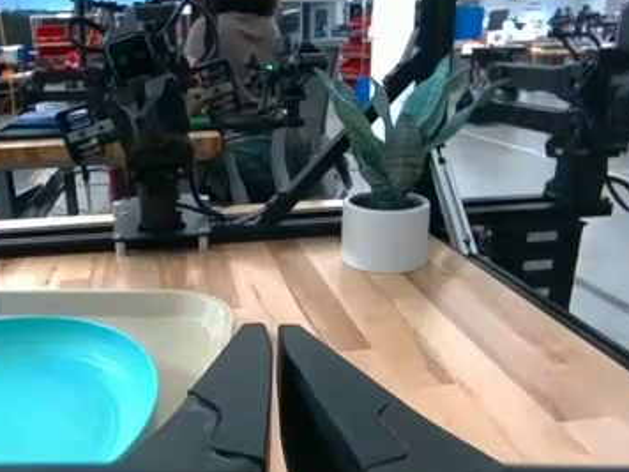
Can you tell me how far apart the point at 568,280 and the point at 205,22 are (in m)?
0.63

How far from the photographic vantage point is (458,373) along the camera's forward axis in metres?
0.47

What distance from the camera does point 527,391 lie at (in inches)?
17.70

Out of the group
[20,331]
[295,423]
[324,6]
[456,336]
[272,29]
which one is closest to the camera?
[295,423]

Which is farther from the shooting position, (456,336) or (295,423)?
(456,336)

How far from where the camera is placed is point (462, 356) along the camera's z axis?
499 millimetres

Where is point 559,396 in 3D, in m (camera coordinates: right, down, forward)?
(0.177, 0.119, 0.444)

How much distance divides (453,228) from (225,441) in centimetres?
71.7

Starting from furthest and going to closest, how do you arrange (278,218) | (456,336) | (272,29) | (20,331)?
1. (278,218)
2. (272,29)
3. (456,336)
4. (20,331)

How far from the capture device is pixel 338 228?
0.80m

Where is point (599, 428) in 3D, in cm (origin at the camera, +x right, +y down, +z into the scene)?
(19.0, 13.1, 41.0)

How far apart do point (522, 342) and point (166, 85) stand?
0.42m

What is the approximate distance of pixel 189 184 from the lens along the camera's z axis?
0.75 metres

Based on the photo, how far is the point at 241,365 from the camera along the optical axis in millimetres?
85

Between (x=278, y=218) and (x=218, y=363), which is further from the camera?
(x=278, y=218)

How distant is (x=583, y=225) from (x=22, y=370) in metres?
0.77

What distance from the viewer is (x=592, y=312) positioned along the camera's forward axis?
2.61m

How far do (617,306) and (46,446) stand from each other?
108.84 inches

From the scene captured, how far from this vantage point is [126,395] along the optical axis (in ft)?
1.32

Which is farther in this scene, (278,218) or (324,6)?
(324,6)

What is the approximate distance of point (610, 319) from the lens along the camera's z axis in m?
2.54

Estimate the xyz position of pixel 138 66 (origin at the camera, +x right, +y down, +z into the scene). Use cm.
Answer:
(-19.0, -18.3, 60.2)

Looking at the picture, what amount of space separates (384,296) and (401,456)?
0.56 m
